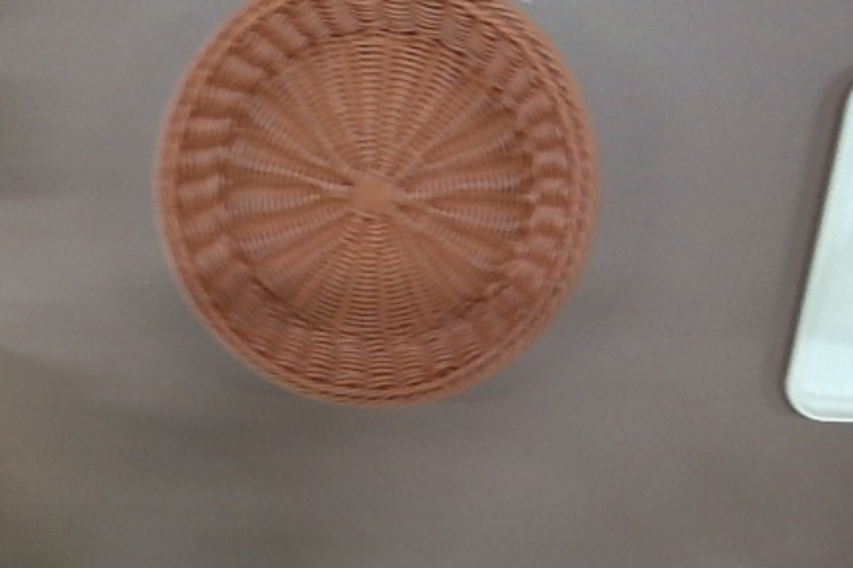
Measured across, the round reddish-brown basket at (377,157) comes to 29.0 cm.
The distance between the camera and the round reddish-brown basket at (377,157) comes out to 53.6 cm.
